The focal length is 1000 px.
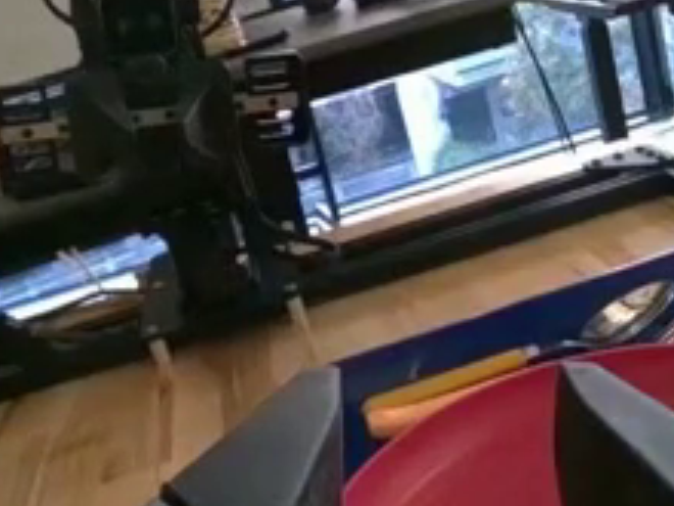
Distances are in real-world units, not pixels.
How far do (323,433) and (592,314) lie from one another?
0.543 metres

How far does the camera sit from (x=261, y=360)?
70.2 cm

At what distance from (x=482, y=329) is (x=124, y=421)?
0.813 ft

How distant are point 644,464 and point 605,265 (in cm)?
63.4

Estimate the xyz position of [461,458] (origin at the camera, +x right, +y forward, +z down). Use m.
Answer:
(0.058, 0.460, 0.095)

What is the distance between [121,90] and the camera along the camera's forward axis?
0.570 meters

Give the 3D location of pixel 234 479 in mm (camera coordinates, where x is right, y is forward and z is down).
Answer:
(-8, 76, 17)

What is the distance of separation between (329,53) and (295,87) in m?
0.615

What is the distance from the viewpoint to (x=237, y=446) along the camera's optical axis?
84mm

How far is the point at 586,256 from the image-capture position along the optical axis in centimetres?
72.0

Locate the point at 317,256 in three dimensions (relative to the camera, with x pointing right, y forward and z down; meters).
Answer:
(-0.015, 0.815, 0.002)

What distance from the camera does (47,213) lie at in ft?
3.622

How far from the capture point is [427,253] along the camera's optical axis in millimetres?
788

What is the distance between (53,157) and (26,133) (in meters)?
0.021

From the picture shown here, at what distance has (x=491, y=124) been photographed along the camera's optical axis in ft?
10.622

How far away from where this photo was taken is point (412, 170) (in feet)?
10.710

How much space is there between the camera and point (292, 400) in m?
0.095

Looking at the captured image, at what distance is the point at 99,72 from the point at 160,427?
0.757 feet
